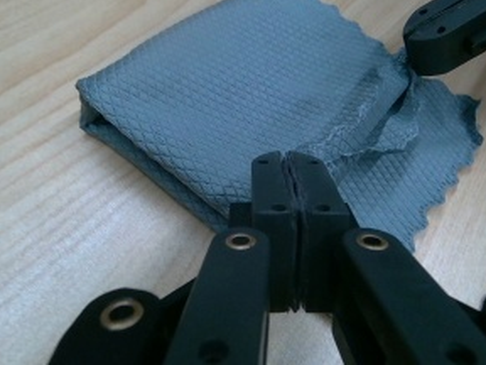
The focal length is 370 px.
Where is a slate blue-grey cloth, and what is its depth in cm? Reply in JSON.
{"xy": [264, 78], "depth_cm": 13.2}
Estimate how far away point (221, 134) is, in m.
0.11
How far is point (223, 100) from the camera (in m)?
0.12
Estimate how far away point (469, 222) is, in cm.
14.0
